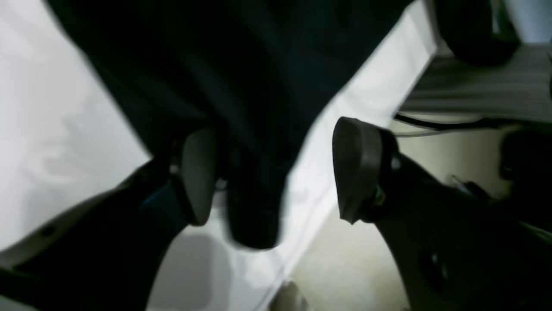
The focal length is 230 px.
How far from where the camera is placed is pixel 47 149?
6.95 inches

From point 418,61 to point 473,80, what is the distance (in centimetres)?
7.4

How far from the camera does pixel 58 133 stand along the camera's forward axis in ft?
0.580

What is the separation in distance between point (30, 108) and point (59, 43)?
0.168ft

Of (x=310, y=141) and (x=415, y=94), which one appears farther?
(x=415, y=94)

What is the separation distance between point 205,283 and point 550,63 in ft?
1.355

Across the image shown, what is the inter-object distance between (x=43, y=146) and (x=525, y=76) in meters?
0.446

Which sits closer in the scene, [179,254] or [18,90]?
[18,90]

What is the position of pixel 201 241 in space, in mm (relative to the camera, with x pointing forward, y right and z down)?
(238, -81, 84)

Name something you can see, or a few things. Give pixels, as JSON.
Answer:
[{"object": "t-shirt", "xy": [254, 215]}, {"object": "dark cable", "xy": [431, 124]}]

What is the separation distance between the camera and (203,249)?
0.791 feet

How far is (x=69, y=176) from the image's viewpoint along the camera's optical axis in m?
0.185

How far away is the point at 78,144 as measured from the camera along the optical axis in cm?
18.3

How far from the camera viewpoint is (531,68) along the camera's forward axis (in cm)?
23.4

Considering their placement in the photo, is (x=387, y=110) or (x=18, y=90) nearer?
(x=18, y=90)

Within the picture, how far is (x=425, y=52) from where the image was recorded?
284 millimetres

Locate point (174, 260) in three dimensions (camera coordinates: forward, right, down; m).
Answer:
(0.230, -0.105, 0.101)

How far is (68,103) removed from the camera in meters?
0.175
